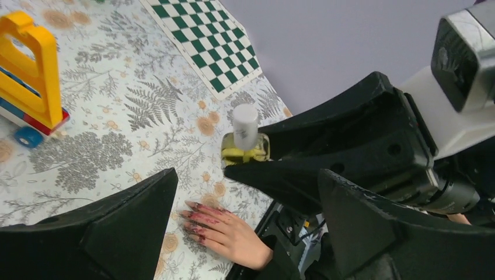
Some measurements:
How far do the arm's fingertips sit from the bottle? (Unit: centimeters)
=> 2.4 cm
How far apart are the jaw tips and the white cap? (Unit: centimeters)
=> 3.0 cm
